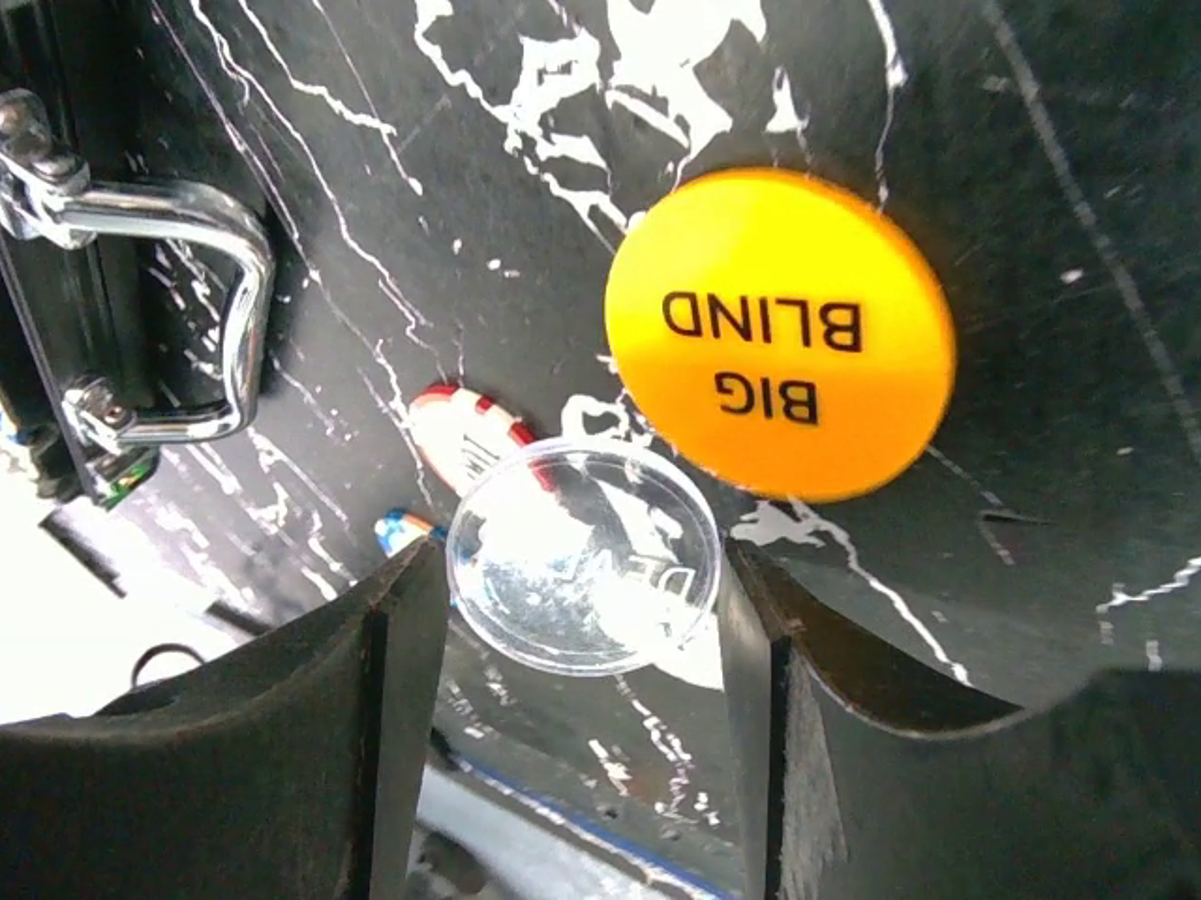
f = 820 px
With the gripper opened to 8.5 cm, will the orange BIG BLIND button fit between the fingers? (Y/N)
Y
